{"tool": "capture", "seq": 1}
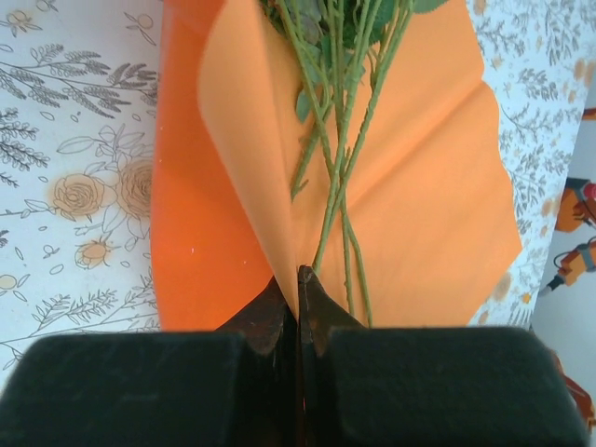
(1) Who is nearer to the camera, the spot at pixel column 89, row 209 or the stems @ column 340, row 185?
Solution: spot at pixel column 89, row 209
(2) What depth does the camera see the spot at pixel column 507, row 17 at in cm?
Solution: 40.3
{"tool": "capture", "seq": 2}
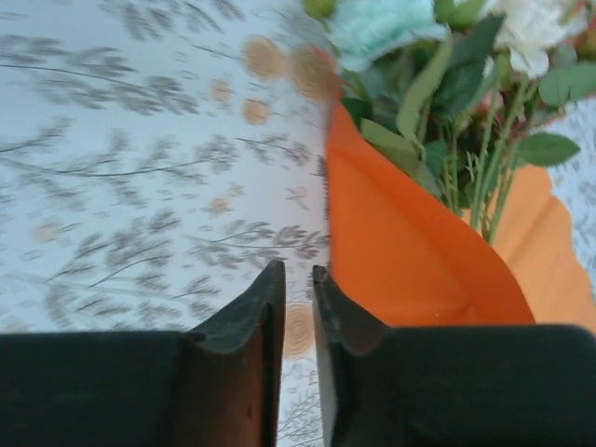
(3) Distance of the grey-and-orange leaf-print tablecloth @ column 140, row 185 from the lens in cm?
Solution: 21.8
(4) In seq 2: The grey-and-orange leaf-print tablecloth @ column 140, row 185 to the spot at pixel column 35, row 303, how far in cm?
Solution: 8.4
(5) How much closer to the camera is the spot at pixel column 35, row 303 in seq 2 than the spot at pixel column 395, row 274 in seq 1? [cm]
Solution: 20.3
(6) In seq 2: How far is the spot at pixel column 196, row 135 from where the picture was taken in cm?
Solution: 23.3
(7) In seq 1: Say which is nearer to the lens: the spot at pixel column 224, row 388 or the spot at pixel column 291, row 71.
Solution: spot at pixel column 224, row 388
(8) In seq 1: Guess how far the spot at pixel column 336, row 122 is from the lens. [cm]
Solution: 28.5
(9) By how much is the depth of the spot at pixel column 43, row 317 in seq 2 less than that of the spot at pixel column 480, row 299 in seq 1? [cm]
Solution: 30.8
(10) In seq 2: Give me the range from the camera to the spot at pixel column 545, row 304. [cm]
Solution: 45.5
